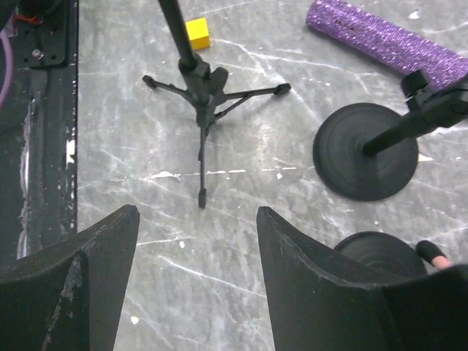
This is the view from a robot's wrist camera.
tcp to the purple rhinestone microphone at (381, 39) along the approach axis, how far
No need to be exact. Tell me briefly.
The purple rhinestone microphone at (381, 39): 26 centimeters.
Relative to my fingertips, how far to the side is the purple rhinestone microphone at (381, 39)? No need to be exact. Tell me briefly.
20 centimeters to the right, roughly.
